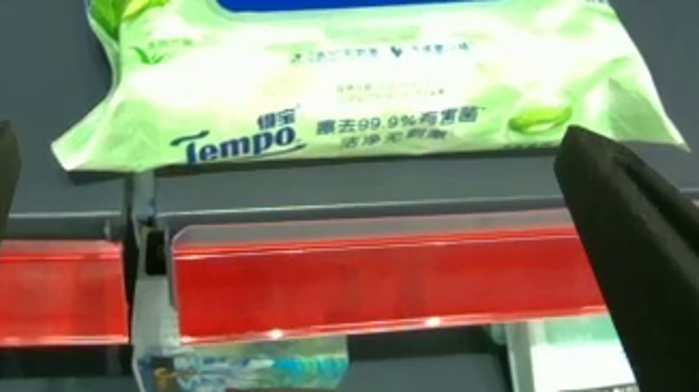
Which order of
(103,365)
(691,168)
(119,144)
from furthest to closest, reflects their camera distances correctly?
1. (103,365)
2. (691,168)
3. (119,144)

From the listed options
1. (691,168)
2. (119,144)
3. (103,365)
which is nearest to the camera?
(119,144)

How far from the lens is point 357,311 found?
0.826ft

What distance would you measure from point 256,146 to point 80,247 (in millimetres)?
66

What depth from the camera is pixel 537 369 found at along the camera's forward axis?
0.606 metres

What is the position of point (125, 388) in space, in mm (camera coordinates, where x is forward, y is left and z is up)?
(594, 195, -169)

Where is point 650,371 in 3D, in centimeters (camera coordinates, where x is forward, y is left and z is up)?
(10.4, -4.0, -2.4)

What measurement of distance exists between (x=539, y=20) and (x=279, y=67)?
0.082 m

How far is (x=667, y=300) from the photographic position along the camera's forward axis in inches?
3.90

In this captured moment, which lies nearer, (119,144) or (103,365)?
(119,144)

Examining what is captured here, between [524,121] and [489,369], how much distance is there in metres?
0.463

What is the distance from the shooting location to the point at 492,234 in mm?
245

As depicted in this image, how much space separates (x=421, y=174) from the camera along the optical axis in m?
0.248

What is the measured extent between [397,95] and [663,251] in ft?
0.436

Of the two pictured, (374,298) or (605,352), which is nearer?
(374,298)

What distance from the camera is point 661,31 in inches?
12.22

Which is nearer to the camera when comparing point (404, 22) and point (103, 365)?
point (404, 22)

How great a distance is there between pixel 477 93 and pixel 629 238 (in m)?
0.125

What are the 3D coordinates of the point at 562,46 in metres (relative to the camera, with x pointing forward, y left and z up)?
(0.229, -0.065, 0.047)

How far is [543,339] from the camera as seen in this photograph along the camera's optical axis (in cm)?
60.8

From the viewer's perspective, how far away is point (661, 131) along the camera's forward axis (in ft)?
0.790

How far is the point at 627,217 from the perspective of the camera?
0.359 feet

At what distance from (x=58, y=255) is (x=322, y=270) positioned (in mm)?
87
